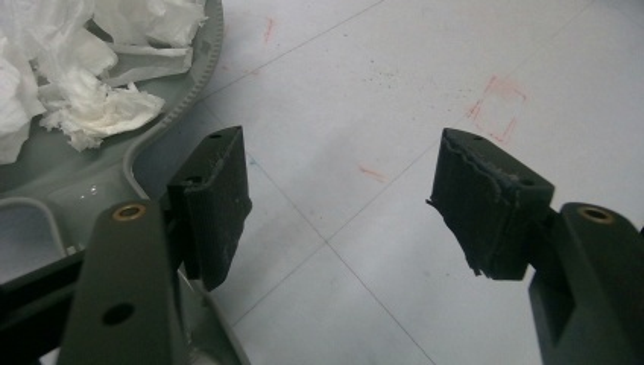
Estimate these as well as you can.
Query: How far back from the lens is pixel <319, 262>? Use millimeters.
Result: 139 millimeters.
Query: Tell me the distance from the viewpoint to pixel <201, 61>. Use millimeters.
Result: 160 millimeters.
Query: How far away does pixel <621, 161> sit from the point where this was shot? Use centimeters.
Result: 19.2 centimeters.
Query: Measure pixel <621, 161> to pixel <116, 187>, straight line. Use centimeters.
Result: 26.8 centimeters.
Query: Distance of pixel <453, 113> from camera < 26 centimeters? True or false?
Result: True.
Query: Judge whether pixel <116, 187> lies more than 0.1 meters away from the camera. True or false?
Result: True.
